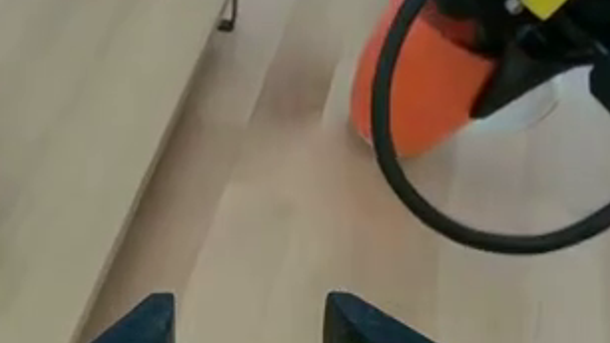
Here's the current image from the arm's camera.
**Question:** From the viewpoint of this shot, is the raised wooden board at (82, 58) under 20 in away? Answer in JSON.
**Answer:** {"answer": true}

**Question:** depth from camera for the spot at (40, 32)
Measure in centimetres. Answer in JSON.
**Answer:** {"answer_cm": 41.4}

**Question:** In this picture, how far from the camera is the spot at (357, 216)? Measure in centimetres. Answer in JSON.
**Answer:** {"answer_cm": 42.4}

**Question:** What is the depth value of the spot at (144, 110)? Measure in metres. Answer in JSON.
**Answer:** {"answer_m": 0.391}

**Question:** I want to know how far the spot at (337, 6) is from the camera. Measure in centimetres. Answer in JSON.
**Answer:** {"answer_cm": 54.7}

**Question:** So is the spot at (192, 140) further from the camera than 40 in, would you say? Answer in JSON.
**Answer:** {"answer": false}

